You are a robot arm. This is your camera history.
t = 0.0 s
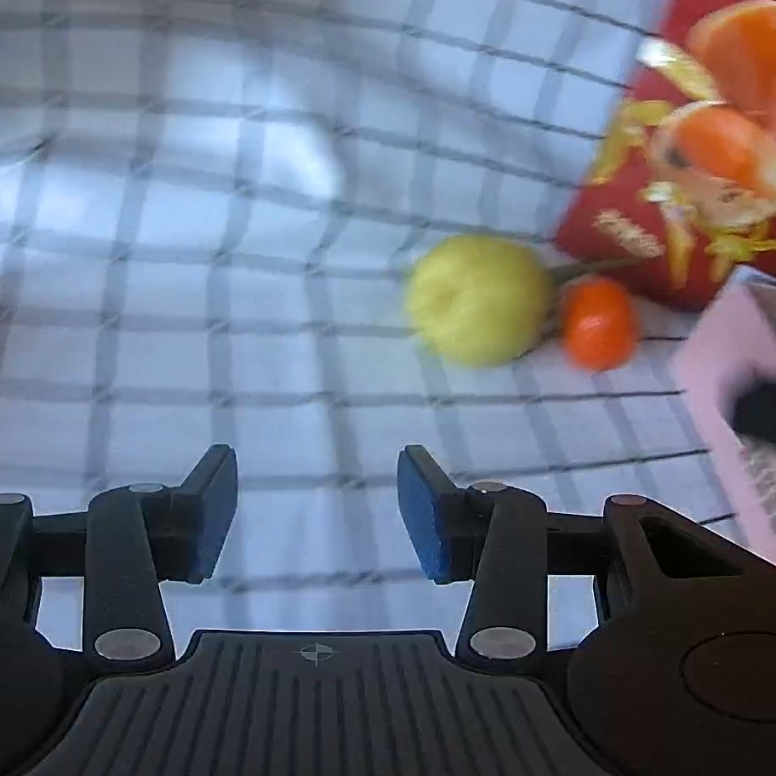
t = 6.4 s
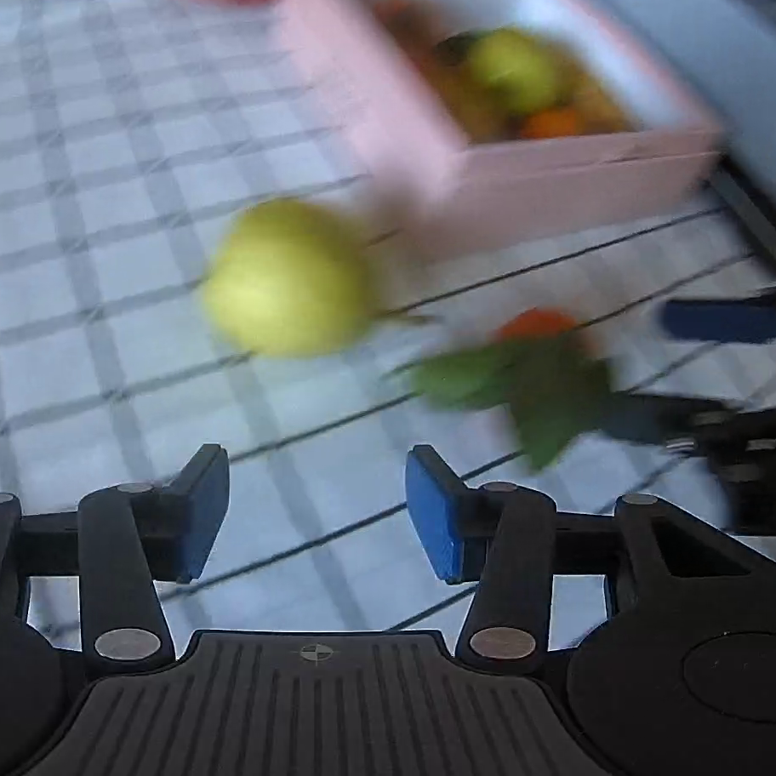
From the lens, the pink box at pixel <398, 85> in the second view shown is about twenty-seven centimetres away.
